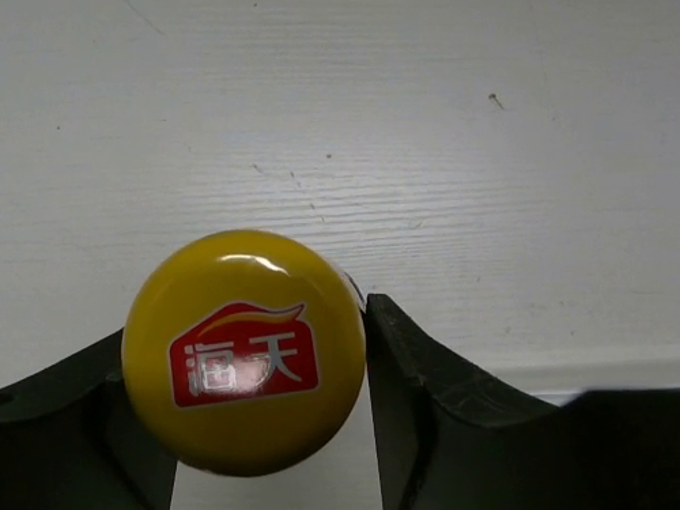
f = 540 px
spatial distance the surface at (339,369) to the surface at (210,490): 189mm
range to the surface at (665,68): 279mm
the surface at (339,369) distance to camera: 90mm
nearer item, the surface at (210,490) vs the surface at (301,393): the surface at (301,393)
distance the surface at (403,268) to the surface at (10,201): 198mm
